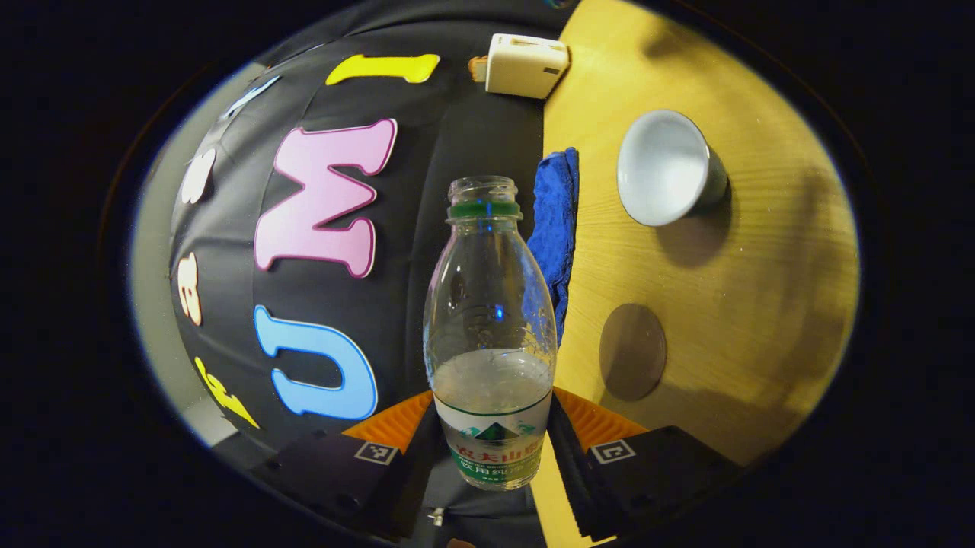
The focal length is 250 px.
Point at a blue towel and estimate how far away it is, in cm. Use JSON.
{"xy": [557, 177], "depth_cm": 34.6}
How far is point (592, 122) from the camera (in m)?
0.267
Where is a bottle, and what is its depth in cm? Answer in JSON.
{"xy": [489, 317], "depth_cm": 9.0}
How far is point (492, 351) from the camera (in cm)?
9.0
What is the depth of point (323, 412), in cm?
41.1
